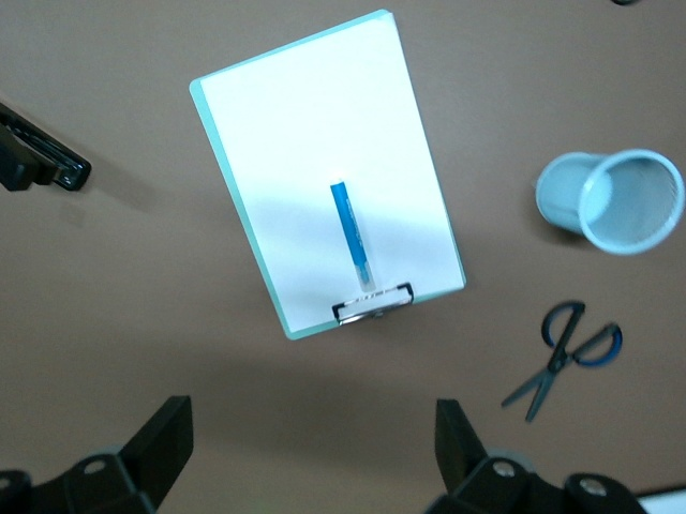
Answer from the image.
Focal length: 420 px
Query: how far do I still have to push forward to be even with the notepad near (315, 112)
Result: 30.0cm
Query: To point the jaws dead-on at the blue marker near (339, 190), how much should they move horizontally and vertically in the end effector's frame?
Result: 0.7cm to the right / 10.0cm up
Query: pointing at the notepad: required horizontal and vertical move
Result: 1.8cm to the left / 18.2cm up
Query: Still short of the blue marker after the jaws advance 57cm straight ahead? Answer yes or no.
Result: no
